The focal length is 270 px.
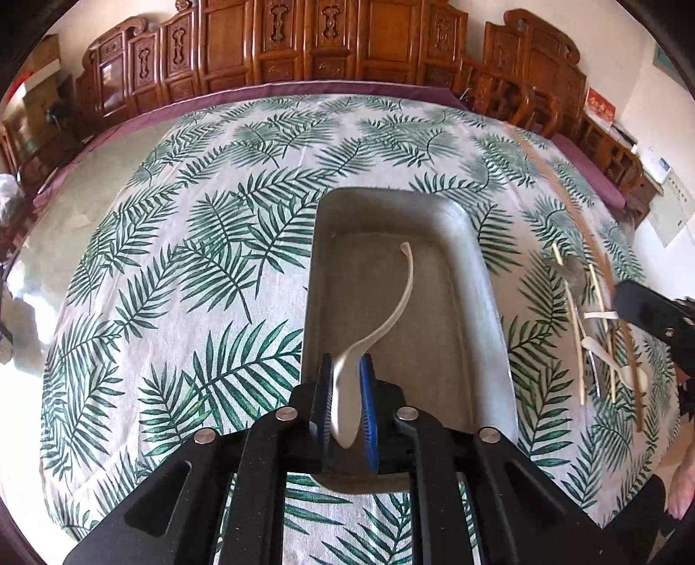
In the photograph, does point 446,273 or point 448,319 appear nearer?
point 448,319

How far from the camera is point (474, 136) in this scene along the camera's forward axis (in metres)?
0.404

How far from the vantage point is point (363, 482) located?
114mm

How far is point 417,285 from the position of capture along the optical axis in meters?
0.222

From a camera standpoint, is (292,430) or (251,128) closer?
(292,430)

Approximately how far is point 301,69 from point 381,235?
1098mm

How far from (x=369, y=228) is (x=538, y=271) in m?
0.199

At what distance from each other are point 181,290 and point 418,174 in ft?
0.994

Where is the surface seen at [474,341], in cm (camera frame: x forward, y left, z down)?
(18.1, -9.5, 3.4)

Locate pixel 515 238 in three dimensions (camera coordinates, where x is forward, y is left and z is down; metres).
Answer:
(0.266, -0.200, -0.068)

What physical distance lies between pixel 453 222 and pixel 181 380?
258 millimetres

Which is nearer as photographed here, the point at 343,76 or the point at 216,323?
the point at 216,323

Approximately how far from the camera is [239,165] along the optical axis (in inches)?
12.06

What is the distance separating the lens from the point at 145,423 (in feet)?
0.487

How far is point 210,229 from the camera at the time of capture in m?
0.247

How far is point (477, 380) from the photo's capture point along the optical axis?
6.66 inches

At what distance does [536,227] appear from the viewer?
0.281 m

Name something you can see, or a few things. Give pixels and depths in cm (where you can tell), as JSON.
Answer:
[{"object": "white spoon", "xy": [349, 391]}, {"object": "grey tray", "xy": [486, 278], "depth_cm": 16.9}]
